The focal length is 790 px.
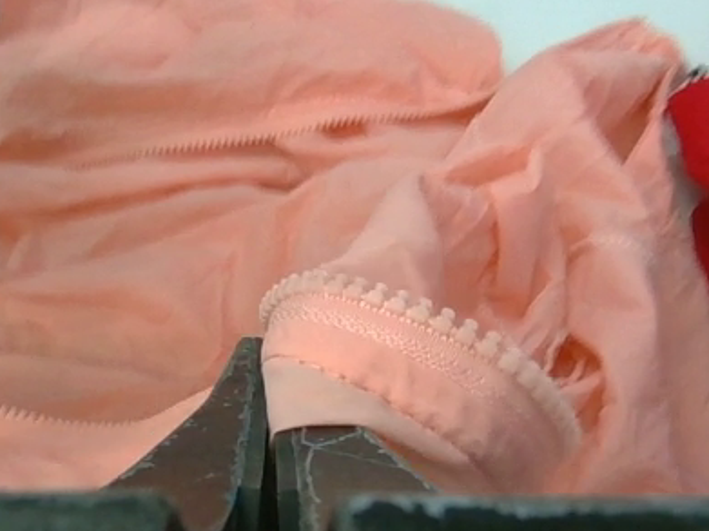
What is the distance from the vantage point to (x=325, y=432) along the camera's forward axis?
96 mm

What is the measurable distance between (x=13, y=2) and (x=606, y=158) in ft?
1.005

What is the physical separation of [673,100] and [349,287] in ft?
1.052

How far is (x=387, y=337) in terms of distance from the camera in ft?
0.370

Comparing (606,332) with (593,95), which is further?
(593,95)

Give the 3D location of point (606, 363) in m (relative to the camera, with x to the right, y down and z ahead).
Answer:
(0.086, 0.034, 0.279)

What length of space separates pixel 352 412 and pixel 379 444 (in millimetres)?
11

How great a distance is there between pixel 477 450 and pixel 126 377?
0.735 feet

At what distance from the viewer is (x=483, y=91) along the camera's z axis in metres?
0.412

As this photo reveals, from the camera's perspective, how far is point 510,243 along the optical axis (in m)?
0.301

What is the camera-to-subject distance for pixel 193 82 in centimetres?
36.3

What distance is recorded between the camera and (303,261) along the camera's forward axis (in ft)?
1.034

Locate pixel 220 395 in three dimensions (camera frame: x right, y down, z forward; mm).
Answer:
(-19, 18, 109)

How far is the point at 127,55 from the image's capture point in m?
0.403

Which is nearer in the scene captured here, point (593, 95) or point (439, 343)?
point (439, 343)

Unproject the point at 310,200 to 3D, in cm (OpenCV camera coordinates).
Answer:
(-1.8, -2.7, 32.0)

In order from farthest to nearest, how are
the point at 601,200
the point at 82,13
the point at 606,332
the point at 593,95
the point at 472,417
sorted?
the point at 82,13
the point at 593,95
the point at 601,200
the point at 606,332
the point at 472,417

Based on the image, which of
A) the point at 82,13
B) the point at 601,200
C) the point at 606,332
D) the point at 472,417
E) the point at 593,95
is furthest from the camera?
the point at 82,13

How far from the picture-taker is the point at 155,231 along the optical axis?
0.348 m

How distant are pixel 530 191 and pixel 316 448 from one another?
23.5 cm

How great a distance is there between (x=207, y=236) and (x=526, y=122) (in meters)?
0.143

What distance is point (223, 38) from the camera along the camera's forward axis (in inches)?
14.63

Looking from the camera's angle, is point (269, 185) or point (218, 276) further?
point (269, 185)
